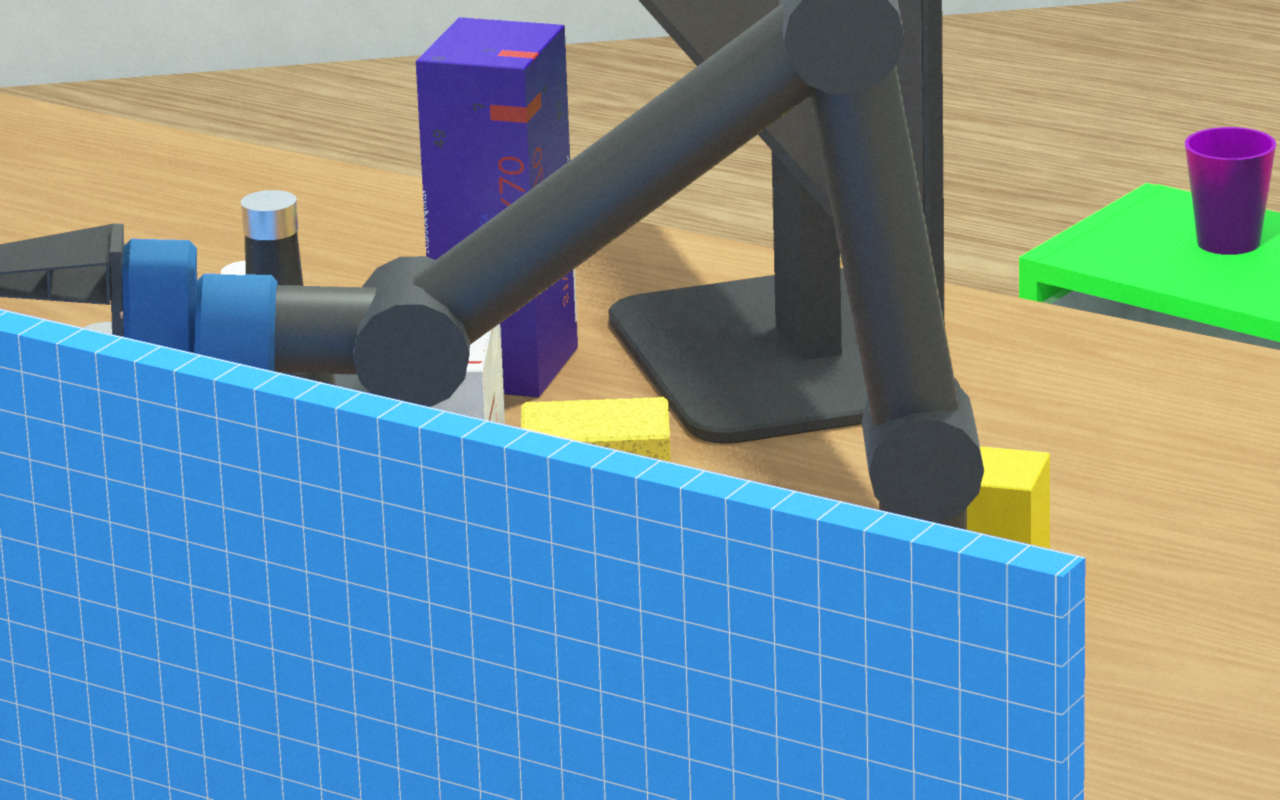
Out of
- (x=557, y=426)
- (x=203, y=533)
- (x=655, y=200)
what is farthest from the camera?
(x=557, y=426)

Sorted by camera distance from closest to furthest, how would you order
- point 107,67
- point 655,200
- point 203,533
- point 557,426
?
point 203,533
point 655,200
point 557,426
point 107,67

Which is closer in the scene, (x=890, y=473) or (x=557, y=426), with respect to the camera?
(x=890, y=473)

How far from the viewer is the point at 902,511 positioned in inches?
97.97

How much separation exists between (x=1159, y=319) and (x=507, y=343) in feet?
4.024

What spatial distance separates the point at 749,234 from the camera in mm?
5188

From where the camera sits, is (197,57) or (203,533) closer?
(203,533)

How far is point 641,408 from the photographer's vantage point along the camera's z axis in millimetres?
2846

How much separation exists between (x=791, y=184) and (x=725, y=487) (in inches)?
35.95

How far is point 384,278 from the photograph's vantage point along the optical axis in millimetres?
2484

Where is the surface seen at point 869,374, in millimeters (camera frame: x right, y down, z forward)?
(117, -13, 2479)

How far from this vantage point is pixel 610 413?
284.1 cm

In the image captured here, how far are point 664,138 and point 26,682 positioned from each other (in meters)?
0.424

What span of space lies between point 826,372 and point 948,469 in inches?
17.97

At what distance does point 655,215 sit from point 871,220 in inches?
110.93

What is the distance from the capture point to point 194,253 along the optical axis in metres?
2.446

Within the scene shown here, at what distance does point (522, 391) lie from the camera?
2936 mm

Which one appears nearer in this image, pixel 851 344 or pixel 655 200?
pixel 655 200

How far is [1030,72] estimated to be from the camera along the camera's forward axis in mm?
5614

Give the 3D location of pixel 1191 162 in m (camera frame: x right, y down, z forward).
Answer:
(0.447, -0.192, 3.929)

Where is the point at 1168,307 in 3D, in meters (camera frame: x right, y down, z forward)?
(0.423, -0.074, 3.883)

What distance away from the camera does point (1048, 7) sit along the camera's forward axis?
5.816 m

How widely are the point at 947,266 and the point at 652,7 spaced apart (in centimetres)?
198.0
